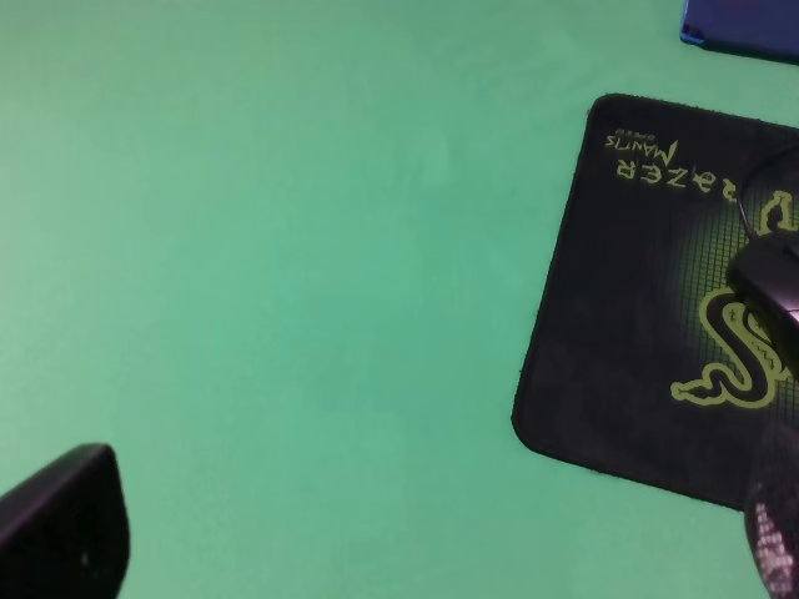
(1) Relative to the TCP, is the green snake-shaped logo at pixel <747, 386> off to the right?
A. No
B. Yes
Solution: B. Yes
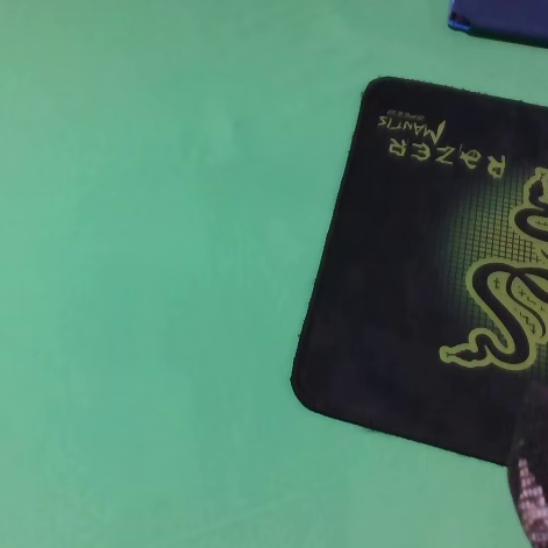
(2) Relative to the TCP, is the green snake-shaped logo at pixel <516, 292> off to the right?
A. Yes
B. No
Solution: A. Yes
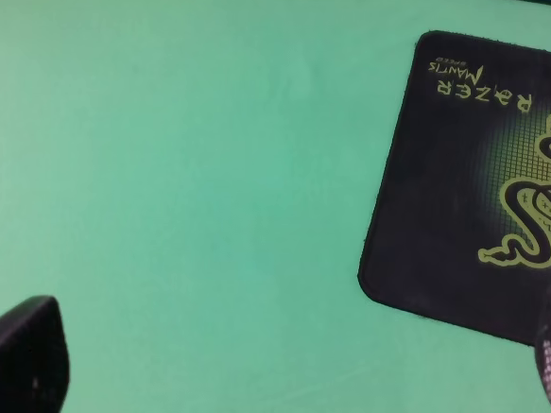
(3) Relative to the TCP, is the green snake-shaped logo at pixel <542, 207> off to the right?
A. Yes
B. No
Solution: A. Yes
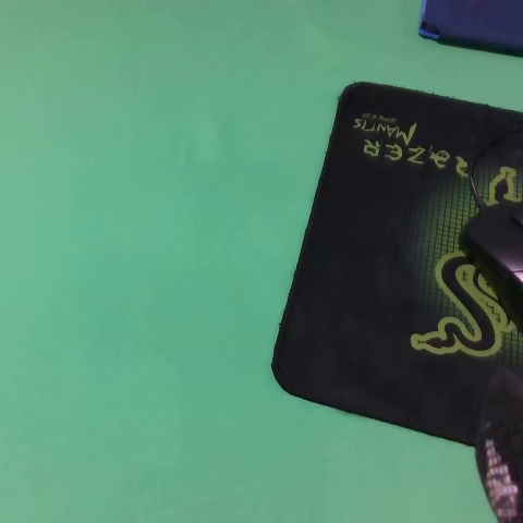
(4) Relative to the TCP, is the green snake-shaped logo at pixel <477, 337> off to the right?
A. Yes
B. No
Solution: A. Yes
